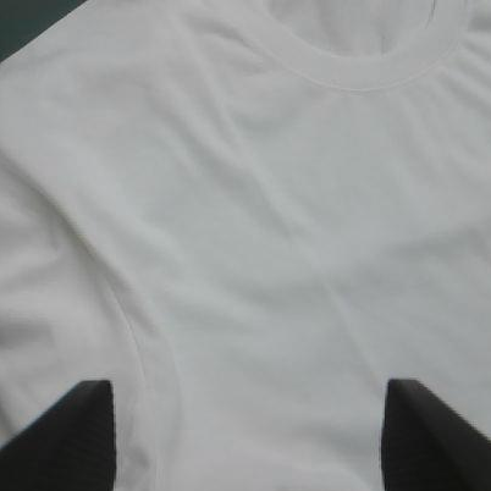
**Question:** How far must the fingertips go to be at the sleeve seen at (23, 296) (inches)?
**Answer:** Around 7.0 inches.

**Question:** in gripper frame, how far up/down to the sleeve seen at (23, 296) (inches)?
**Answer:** Down: 1.4 inches.

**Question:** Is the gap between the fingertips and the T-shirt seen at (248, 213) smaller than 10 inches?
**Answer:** Yes.

